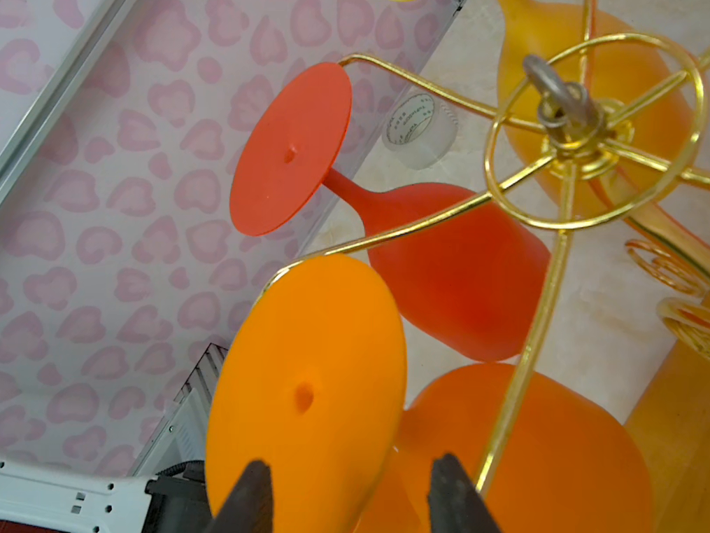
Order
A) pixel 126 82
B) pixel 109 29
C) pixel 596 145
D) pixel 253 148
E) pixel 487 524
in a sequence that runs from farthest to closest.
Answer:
1. pixel 126 82
2. pixel 109 29
3. pixel 253 148
4. pixel 596 145
5. pixel 487 524

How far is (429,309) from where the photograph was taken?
10.06 inches

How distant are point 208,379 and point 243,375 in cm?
70.5

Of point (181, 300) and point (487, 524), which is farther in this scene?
point (181, 300)

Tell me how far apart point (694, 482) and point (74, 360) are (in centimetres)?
76.3

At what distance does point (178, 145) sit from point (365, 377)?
0.654m

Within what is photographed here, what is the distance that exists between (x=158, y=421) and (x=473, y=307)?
754 millimetres

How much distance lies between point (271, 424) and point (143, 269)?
2.220 feet

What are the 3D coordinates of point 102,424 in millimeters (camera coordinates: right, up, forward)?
(-416, -238, 792)

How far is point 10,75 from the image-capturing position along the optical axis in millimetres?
544

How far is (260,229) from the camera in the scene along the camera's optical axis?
0.183 metres

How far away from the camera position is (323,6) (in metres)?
0.698

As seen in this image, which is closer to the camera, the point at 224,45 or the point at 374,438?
the point at 374,438

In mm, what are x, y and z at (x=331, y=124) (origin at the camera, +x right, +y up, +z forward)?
(-9, 50, 173)

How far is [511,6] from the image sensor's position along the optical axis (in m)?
0.196

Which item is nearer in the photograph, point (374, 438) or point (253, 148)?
point (374, 438)

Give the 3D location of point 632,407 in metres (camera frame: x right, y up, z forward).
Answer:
(0.214, -0.100, 0.379)

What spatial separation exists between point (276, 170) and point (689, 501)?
334mm

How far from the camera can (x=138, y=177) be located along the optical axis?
0.665 metres

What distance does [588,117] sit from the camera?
0.117 meters

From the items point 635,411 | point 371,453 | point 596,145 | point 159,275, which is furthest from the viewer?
point 159,275

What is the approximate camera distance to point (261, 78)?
0.695 meters

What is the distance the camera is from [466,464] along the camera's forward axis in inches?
5.44
